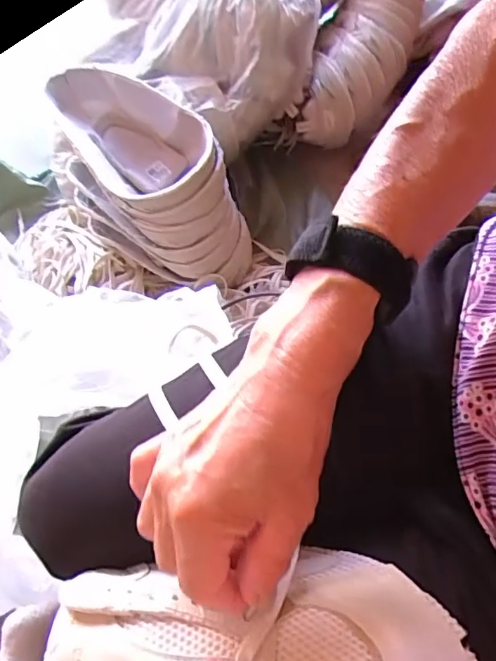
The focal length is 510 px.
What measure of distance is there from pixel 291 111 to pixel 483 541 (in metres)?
0.708

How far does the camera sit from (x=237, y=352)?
1.079 feet

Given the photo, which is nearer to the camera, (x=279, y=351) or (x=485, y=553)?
(x=279, y=351)

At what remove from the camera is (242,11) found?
0.650 m

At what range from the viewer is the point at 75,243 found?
0.749 meters

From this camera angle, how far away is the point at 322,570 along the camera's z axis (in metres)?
0.273

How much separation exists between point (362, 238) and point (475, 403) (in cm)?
11.4

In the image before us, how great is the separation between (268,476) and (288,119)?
0.734 metres

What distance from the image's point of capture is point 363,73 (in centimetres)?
81.1

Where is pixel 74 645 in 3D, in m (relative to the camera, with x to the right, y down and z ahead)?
(-0.086, 0.157, 0.253)

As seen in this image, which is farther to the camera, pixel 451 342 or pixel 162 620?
pixel 451 342

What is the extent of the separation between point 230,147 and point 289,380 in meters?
0.633

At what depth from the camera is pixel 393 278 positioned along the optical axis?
229mm

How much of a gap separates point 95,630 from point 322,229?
22.4 centimetres

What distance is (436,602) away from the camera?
0.244 m

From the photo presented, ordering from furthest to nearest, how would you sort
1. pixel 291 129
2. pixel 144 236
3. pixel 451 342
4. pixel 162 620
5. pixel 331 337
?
pixel 291 129
pixel 144 236
pixel 451 342
pixel 162 620
pixel 331 337

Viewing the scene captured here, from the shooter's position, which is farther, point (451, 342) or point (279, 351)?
point (451, 342)

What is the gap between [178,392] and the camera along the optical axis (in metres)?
0.315

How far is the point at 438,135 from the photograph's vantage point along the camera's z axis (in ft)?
0.748

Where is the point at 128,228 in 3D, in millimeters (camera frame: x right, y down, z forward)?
(-157, -134, 668)

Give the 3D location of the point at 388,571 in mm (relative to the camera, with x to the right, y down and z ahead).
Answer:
(72, 123, 260)

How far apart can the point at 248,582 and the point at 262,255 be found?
2.022ft

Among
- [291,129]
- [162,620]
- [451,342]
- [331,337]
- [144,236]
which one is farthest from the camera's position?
[291,129]
